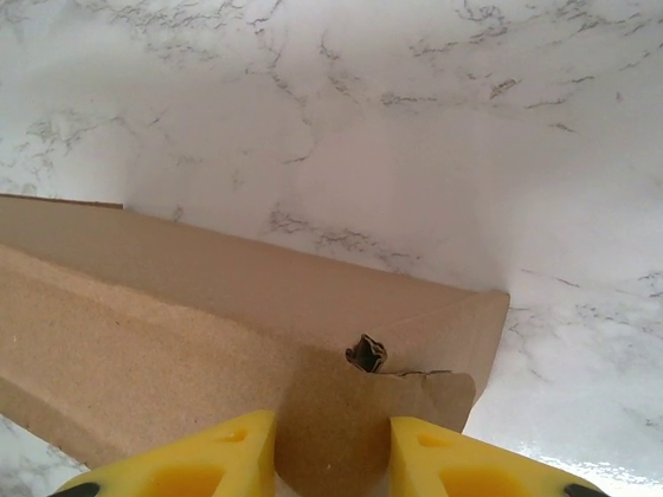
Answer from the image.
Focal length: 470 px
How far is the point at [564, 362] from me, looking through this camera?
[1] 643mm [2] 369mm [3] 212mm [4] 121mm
[3] 212mm

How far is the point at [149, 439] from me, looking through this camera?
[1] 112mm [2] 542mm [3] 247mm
[1] 112mm

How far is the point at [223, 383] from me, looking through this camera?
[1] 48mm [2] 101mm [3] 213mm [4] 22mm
[2] 101mm

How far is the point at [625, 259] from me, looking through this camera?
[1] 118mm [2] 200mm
[2] 200mm

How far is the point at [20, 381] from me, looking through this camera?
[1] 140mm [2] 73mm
[1] 140mm

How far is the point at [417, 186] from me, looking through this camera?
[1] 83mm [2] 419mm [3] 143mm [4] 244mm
[4] 244mm

